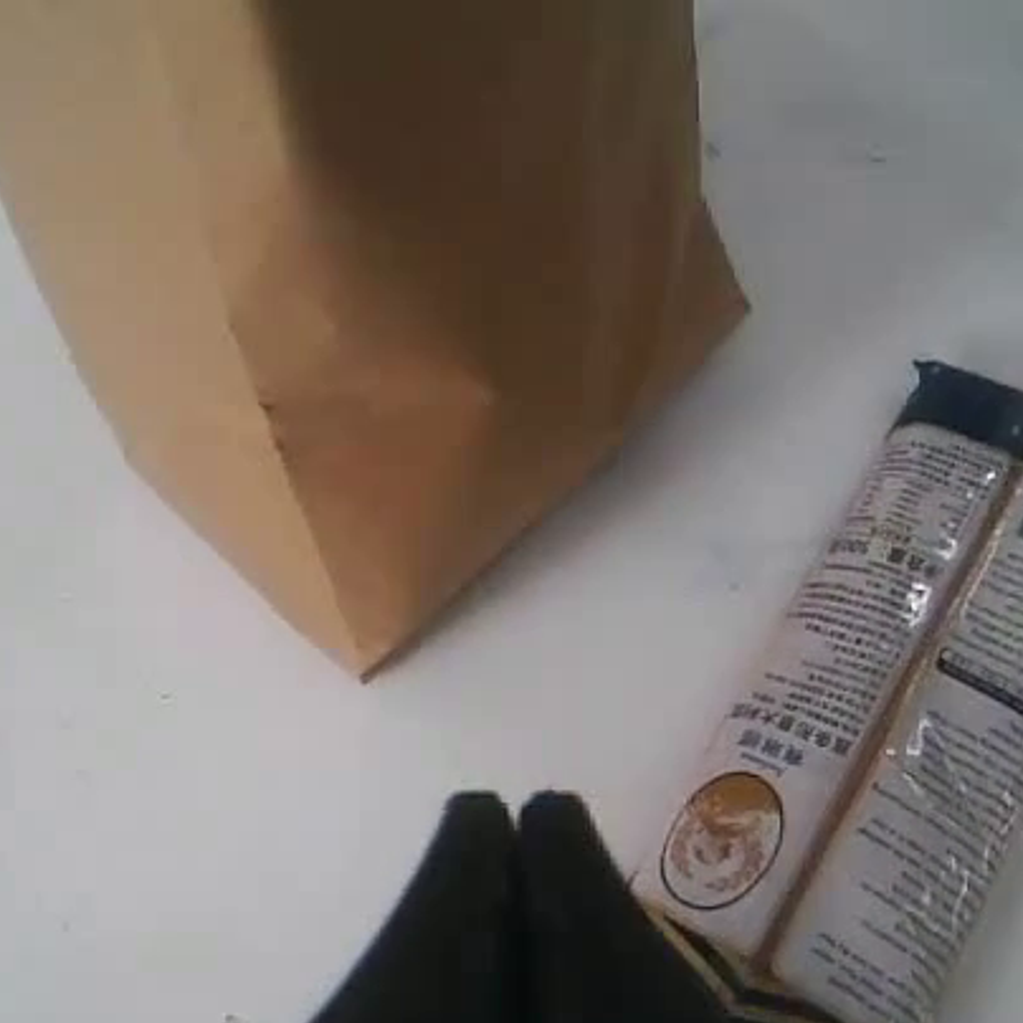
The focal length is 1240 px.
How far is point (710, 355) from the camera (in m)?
0.491
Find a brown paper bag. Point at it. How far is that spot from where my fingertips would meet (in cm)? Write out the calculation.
Where the fingertips would meet: at (514, 883), depth ≈ 12.0 cm
Brown paper bag: at (376, 259), depth ≈ 27.5 cm
Forward = object depth − fingertip depth = 27.5 − 12.0 = 15.5 cm
Right of the fingertips ≈ -2.8 cm
Down from the fingertips ≈ -9.6 cm
Distance = √(forward² + right² + down²) = √(15.5² + (-2.8)² + (-9.6)²) = 18.4 cm
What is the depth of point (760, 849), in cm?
35.8
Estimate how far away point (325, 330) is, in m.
0.286
